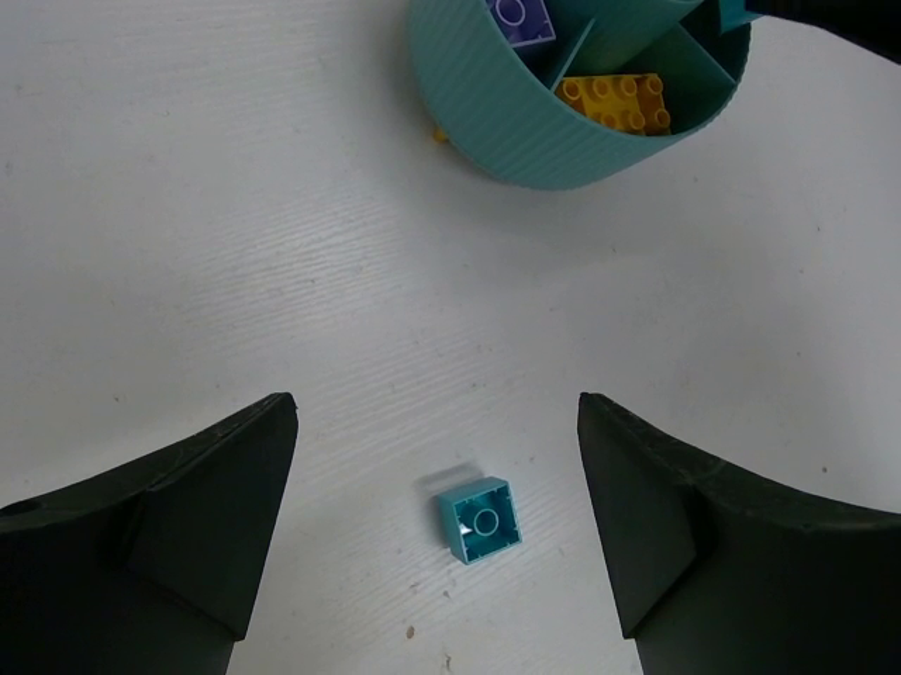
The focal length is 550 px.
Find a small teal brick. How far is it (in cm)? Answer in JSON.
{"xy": [480, 523], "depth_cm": 27.5}
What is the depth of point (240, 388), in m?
0.25
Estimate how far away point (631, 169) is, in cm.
34.6
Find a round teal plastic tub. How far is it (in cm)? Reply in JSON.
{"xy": [496, 111], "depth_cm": 22.7}
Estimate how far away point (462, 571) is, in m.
0.28
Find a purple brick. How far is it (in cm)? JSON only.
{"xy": [527, 28], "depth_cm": 22.4}
